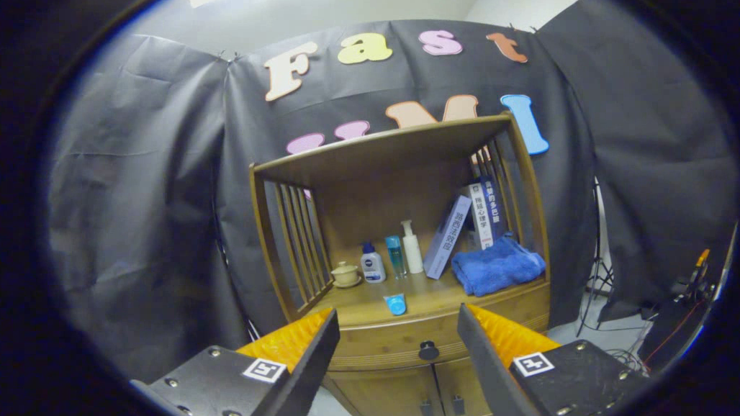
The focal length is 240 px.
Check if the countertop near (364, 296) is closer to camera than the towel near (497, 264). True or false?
false
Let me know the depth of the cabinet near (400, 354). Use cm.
37.9
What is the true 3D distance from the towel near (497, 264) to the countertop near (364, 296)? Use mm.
333
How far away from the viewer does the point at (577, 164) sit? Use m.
0.699
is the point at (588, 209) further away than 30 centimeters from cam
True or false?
true
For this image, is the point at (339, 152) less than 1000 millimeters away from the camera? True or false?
true
